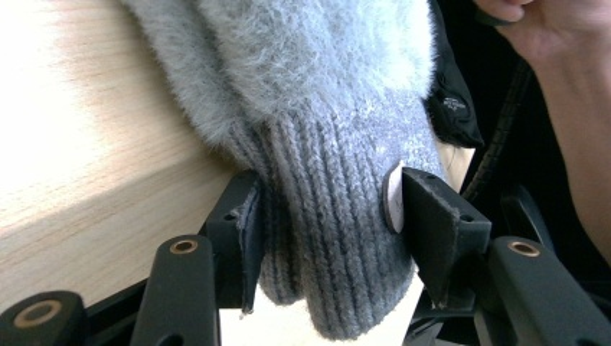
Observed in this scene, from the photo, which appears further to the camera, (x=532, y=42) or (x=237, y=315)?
(x=532, y=42)

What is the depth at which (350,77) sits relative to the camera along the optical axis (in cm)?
8.6

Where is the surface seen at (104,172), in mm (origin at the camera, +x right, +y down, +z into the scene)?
(-62, 0, 96)

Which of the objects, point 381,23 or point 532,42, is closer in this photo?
point 381,23

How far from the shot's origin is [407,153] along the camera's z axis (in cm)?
9.5

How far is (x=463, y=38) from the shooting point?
398 mm

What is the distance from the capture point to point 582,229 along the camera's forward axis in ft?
1.21

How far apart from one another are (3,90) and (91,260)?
5.1 cm

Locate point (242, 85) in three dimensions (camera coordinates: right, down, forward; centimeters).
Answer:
(-1.7, -2.4, 8.6)

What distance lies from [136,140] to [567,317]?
0.12 m

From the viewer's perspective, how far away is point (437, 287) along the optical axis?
7.7 centimetres

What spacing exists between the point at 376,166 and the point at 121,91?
87mm

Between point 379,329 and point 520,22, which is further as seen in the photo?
point 520,22

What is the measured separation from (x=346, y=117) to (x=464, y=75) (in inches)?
15.48

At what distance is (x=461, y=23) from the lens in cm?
39.5

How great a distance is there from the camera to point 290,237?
3.56 inches

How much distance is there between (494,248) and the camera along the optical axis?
6.5 centimetres

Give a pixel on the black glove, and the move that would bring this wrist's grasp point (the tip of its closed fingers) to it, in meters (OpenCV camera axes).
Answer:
[454,108], offset (0.145, -0.074, 0.210)
